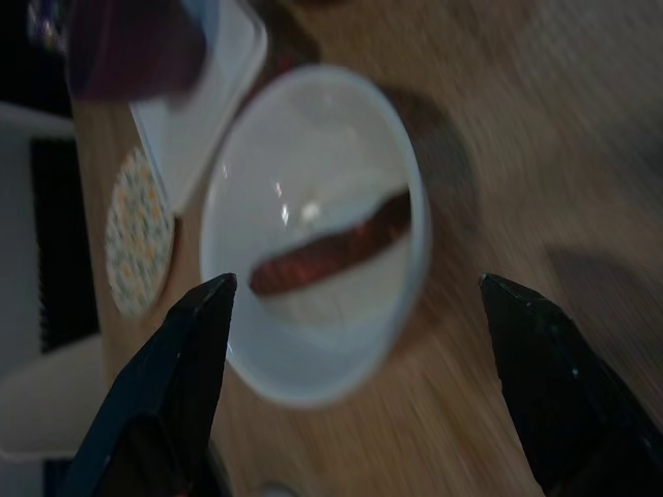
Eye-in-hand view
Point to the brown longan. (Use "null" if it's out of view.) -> null
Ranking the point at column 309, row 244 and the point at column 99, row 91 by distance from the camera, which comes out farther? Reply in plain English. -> The farther one is the point at column 99, row 91.
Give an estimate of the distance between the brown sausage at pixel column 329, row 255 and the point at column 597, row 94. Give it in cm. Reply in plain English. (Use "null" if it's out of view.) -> The distance is about 12.3 cm.
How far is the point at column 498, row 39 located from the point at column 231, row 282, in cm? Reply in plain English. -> I get 15.2 cm.
